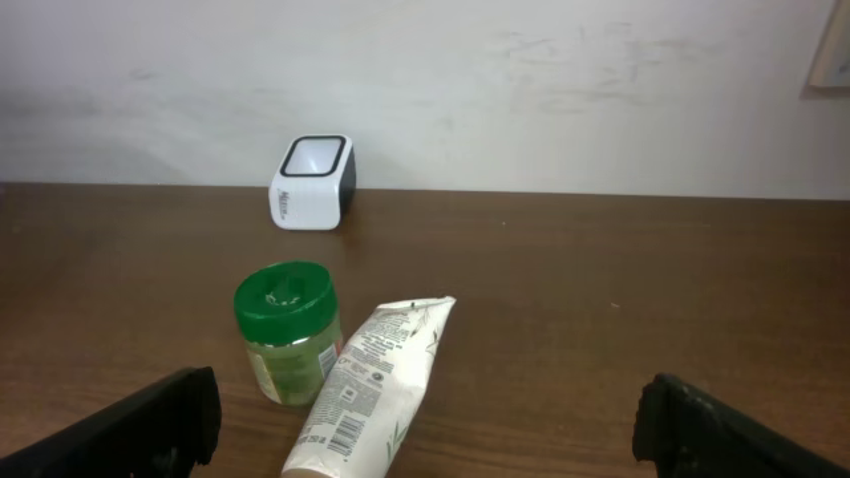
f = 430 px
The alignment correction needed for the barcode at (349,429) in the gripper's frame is 40 millimetres left and 125 millimetres down.
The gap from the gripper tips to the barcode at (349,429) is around 165 millimetres.
